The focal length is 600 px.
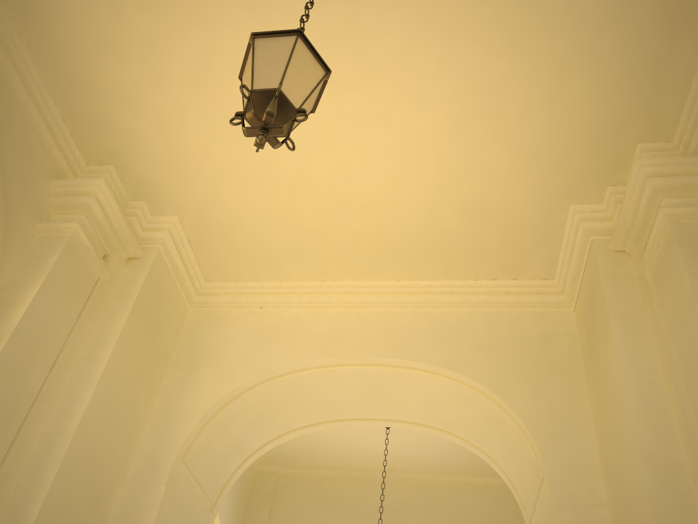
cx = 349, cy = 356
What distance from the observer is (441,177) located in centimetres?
573

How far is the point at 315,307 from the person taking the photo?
22.9 ft

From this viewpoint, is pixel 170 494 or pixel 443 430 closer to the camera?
pixel 170 494

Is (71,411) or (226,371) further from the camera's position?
(226,371)

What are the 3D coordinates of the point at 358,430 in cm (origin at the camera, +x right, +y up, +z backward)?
(16, -117, -954)

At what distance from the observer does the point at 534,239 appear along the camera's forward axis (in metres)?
6.19

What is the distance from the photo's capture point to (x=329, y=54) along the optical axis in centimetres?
494

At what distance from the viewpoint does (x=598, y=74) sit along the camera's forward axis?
15.8 ft

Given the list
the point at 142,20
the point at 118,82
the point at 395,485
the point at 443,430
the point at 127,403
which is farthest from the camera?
the point at 395,485

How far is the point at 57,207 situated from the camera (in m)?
5.75

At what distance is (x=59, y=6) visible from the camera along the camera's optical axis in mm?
4870

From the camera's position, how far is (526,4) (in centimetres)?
448

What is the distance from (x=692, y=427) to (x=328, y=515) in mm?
6980

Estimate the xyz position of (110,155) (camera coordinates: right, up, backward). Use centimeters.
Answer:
(-238, 201, -595)

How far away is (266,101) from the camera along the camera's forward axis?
2.86 m

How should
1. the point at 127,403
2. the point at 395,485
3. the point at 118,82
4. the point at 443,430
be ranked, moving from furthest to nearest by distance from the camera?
the point at 395,485
the point at 443,430
the point at 127,403
the point at 118,82

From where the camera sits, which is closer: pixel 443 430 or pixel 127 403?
pixel 127 403

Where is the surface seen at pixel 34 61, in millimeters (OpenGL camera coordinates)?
(-2774, 2604, -5265)

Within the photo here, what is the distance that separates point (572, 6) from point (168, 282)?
468cm

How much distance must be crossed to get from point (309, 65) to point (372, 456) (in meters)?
7.80

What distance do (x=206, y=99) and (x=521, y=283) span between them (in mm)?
3737

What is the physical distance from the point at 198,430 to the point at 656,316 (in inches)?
176

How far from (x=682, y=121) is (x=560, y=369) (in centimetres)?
244
